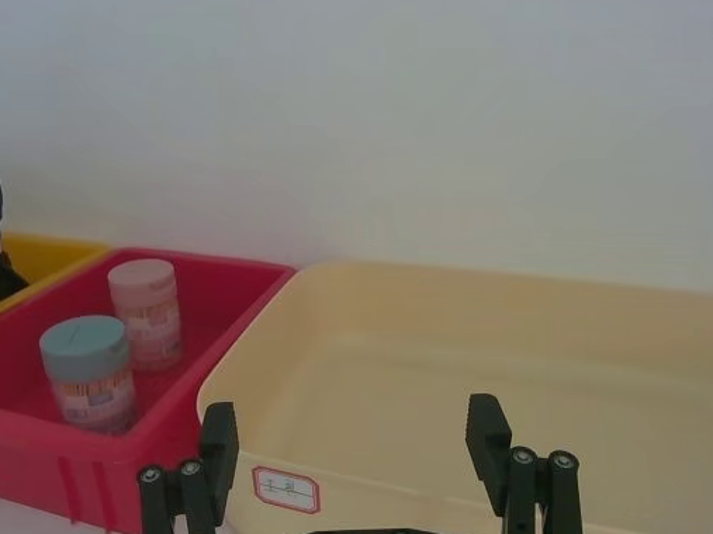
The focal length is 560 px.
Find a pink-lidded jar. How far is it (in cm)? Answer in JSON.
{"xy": [141, 284], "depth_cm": 40.8}
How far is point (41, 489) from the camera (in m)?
0.307
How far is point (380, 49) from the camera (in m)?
0.399
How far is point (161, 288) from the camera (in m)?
0.416
